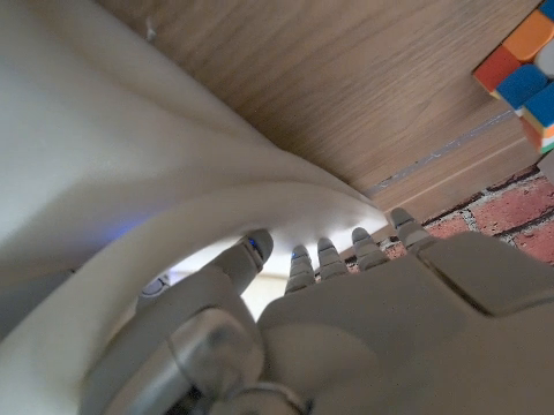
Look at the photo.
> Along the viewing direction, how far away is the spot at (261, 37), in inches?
4.0 inches
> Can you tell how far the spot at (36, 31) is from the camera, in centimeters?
7.0 centimeters
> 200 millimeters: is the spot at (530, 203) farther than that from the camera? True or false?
true
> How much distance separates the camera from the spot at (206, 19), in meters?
0.091 meters
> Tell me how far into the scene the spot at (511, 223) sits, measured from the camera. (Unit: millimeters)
410 millimeters
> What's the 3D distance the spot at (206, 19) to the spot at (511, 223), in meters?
0.543 meters
